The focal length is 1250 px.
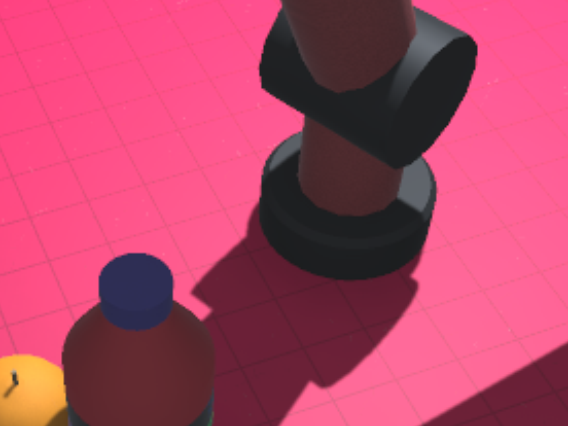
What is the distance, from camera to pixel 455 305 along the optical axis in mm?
711

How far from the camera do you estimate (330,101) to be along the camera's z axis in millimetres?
637

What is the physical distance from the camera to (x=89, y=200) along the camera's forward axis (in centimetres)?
74.6

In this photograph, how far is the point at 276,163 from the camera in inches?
28.63

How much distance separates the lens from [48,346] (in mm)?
671
